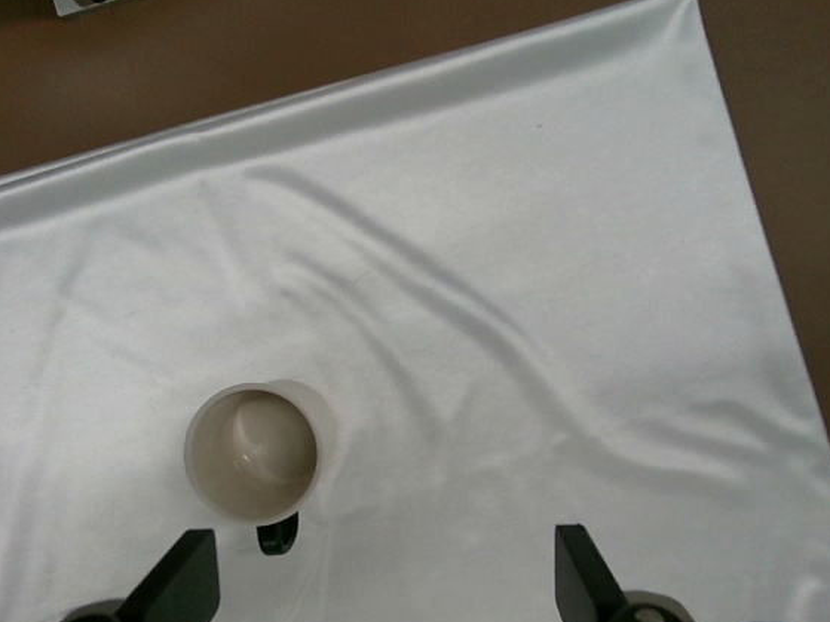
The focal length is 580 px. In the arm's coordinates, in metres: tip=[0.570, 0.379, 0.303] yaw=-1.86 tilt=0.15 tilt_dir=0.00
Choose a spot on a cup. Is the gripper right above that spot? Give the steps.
Cup: pixel (260, 438)
Where the gripper would land: (426, 409)
Gap right in the picture ≈ -0.131 m
Gap up in the picture ≈ -0.021 m
Picture right, in the arm's axes = (cos(yaw), sin(yaw)) = (cos(-1.86), sin(-1.86)) = (-0.285, -0.958)
Picture up, in the arm's axes = (-sin(yaw), cos(yaw)) = (0.958, -0.285)
Move = gap right × picture right + gap up × picture up = -0.131 × (-0.285, -0.958) + (-0.021) × (0.958, -0.285) = (0.017, 0.131) m
Goal = tip + move = (0.570, 0.379) + (0.017, 0.131) = (0.587, 0.510) m
Distance to move = √(0.017² + 0.131²) = 0.132 m
Lined up (within 0.02 m)? 0.132 ≥ 0.02, so no
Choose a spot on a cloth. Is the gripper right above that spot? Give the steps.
Cloth: pixel (498, 245)
Where the gripper would land: (426, 409)
Gap right in the picture ≈ 0.059 m
Gap up in the picture ≈ 0.130 m
Picture right, in the arm's axes = (cos(yaw), sin(yaw)) = (cos(-1.86), sin(-1.86)) = (-0.285, -0.958)
Picture up, in the arm's axes = (-sin(yaw), cos(yaw)) = (0.958, -0.285)
Move = gap right × picture right + gap up × picture up = 0.059 × (-0.285, -0.958) + 0.130 × (0.958, -0.285) = (0.108, -0.094) m
Goal = tip + move = (0.570, 0.379) + (0.108, -0.094) = (0.678, 0.285) m
Distance to move = √(0.108² + (-0.094)²) = 0.143 m
Lined up (within 0.02 m)? 0.143 ≥ 0.02, so no
